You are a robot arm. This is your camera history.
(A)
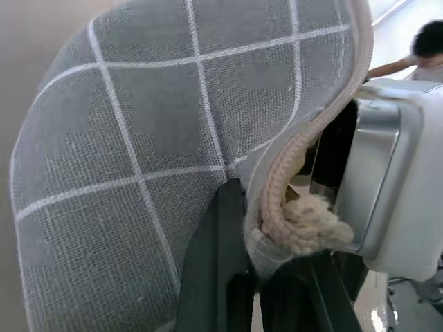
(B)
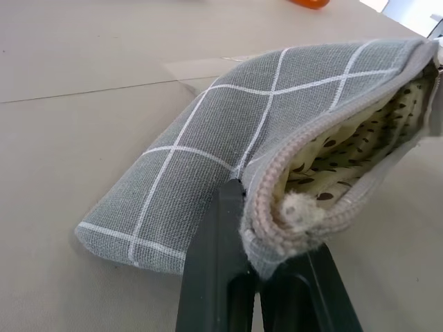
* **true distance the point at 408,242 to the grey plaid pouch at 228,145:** 12.5 cm
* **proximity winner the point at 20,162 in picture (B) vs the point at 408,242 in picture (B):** The point at 20,162 in picture (B)
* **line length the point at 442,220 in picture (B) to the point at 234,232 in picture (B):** 18.2 cm
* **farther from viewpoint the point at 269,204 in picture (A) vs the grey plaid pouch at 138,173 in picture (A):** The grey plaid pouch at 138,173 in picture (A)
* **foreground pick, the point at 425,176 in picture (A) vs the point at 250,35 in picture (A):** The point at 425,176 in picture (A)
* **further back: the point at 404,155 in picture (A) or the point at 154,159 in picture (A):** The point at 154,159 in picture (A)
